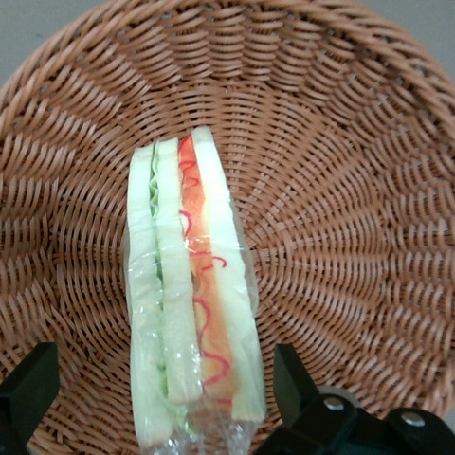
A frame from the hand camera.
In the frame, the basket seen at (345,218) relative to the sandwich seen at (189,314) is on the right.
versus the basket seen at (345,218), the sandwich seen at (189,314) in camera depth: closer
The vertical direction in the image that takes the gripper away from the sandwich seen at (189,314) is down.
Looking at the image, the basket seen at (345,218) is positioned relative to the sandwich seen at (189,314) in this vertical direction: up.
